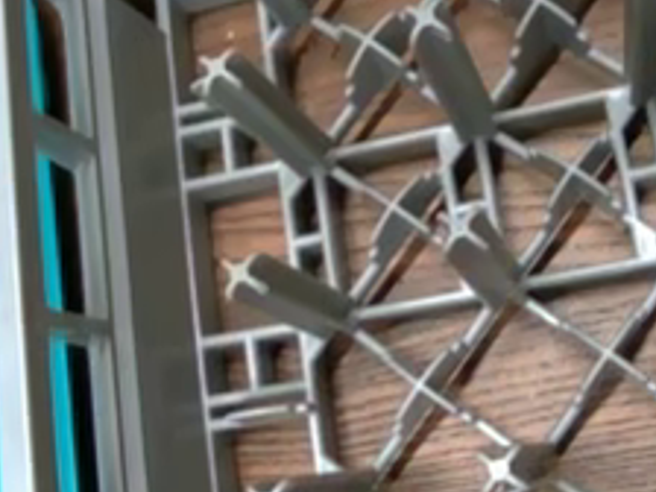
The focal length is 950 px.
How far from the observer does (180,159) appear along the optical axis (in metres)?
0.32

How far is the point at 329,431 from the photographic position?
0.29 m

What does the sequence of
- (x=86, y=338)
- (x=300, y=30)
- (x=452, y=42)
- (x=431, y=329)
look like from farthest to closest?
1. (x=300, y=30)
2. (x=431, y=329)
3. (x=86, y=338)
4. (x=452, y=42)

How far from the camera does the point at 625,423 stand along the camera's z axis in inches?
10.76

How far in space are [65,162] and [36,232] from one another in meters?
0.04

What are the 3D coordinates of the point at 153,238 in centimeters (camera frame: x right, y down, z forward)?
(-5.2, -0.2, 29.2)

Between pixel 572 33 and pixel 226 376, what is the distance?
152 mm

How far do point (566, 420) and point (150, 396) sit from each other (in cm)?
12.0

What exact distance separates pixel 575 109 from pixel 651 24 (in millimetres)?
61

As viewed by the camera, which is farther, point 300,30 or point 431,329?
point 300,30

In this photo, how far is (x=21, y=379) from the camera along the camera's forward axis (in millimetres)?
225

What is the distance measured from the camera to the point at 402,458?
0.29m

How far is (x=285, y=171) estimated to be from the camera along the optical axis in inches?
12.17

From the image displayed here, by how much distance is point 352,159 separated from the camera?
306 mm

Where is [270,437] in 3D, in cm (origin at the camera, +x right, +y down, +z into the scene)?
(-1.8, 6.1, 30.3)

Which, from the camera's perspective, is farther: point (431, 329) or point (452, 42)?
point (431, 329)

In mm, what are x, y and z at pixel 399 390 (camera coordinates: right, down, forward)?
(23, 45, 294)

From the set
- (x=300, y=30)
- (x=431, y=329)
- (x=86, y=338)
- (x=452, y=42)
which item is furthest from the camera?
(x=300, y=30)

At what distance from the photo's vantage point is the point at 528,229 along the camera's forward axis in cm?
29.0

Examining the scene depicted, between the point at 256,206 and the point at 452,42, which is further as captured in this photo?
the point at 256,206

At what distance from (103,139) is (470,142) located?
109 mm

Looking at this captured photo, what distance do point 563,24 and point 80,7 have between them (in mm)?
143

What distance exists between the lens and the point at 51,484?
0.22 metres
